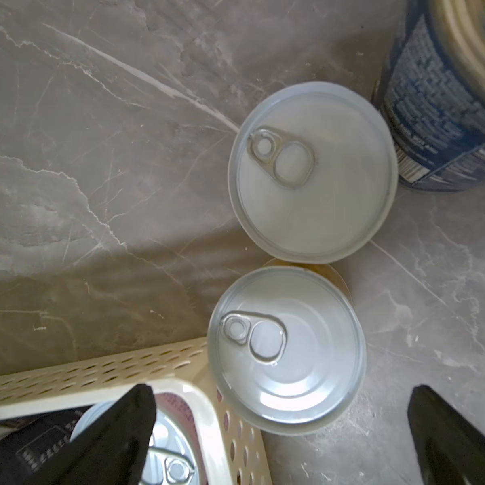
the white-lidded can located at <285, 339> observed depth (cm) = 13
